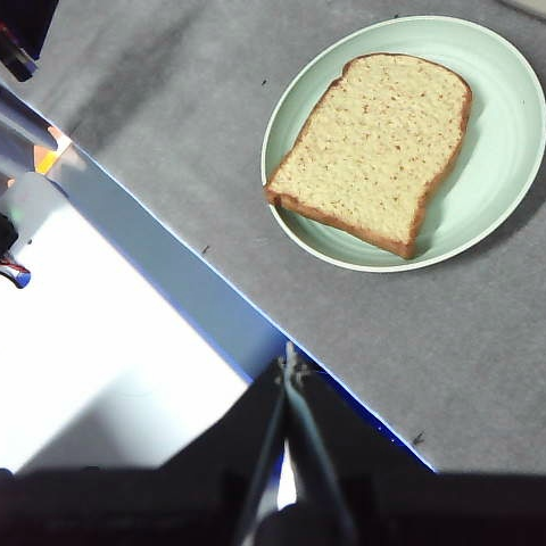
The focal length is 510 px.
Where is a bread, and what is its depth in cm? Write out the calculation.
Pixel: (362, 171)
Endpoints: (310, 114), (447, 174)
Apparent size = sqrt((447 - 310)^2 + (174 - 114)^2) = 150 px
Physical size: about 11.1 cm
Depth = focal length * physical size / apparent size = 510 * 11.1 / 150 = 37.7 cm
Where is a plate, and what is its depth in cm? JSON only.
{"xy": [490, 179], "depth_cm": 34.6}
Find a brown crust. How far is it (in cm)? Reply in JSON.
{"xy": [281, 199], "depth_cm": 36.8}
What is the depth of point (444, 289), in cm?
34.0
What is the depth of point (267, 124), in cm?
43.7
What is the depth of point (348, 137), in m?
0.367
